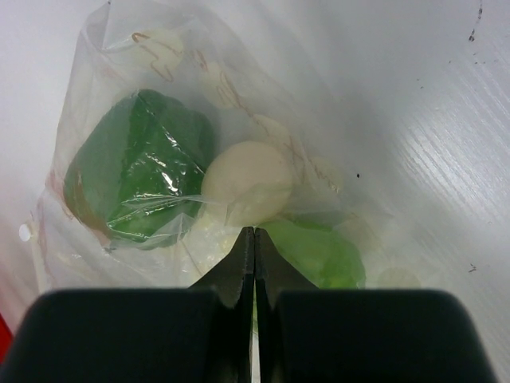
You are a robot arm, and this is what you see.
> For my lab report, what is the width of the pale round disc seen at (247, 183)? No need to be exact.
About 5 cm.
> Estimate depth: the pale round disc seen at (247, 183). No need to be exact.
Depth: 19 cm.
